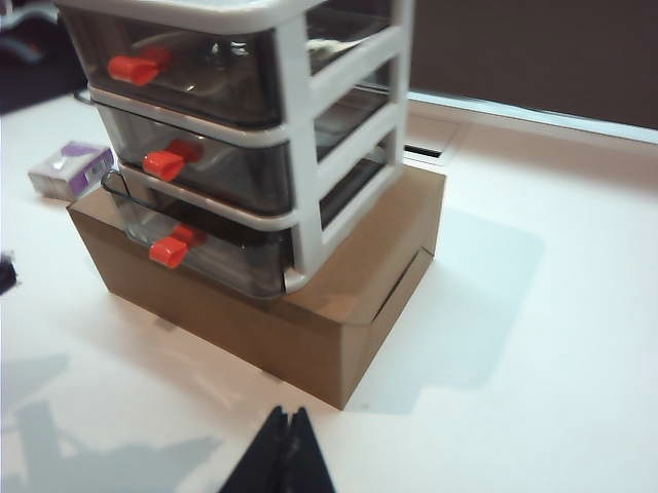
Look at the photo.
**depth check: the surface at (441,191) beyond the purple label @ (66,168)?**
no

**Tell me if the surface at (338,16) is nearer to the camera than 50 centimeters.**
yes

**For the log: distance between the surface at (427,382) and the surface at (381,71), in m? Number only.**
0.217

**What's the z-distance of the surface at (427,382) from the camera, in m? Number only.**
0.335

